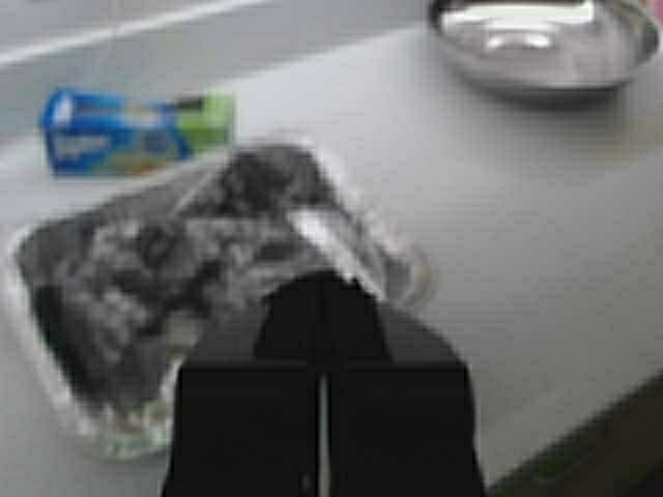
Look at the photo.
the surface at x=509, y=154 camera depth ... 71 cm
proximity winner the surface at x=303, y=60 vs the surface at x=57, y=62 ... the surface at x=57, y=62
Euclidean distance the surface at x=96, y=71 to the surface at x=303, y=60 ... 24 cm
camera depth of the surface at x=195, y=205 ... 65 cm
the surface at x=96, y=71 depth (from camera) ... 74 cm
